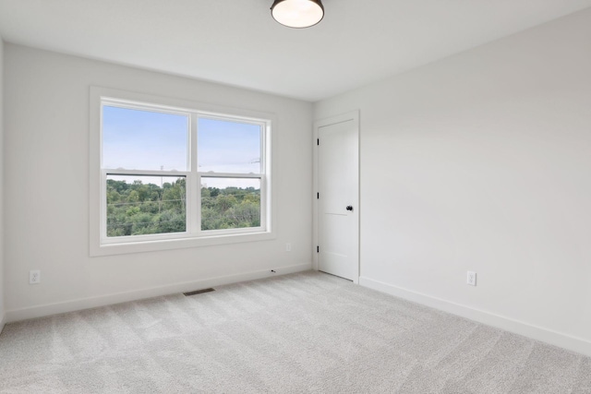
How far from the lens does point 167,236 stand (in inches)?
151

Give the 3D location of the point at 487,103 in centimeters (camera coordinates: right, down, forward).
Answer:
(170, -83, 294)

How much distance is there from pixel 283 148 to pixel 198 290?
7.14 feet

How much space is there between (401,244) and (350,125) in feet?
5.43

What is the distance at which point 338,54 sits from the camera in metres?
3.17

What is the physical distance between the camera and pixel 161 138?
3834 millimetres

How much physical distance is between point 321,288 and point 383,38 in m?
2.75

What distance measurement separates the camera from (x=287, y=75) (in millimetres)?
3742

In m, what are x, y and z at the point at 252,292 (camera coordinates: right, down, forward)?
(-0.49, 1.10, 3.80)

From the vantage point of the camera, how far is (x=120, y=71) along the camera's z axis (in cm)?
343

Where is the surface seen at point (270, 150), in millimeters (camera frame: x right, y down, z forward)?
(-348, -633, 4543)

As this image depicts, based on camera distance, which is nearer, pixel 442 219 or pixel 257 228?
pixel 442 219

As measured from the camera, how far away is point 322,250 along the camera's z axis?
481 cm

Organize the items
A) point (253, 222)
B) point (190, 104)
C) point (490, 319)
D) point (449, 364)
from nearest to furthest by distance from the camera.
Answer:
point (449, 364), point (490, 319), point (190, 104), point (253, 222)

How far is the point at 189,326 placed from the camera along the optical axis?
2.88 meters

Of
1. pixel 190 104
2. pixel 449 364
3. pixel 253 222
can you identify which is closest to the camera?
pixel 449 364

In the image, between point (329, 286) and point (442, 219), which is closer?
point (442, 219)

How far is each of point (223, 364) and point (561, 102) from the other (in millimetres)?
3134

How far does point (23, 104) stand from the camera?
297cm

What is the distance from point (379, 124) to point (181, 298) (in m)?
3.00

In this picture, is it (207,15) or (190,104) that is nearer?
(207,15)

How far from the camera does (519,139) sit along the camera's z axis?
8.98 ft

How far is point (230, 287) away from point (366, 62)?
2.96 meters
